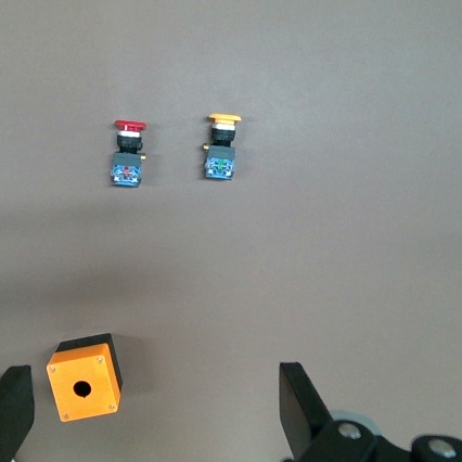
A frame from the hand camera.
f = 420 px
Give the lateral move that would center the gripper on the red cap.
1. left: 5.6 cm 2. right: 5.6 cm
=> 1
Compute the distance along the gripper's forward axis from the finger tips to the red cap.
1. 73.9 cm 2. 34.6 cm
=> 2
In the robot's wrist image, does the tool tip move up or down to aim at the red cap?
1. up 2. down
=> 1
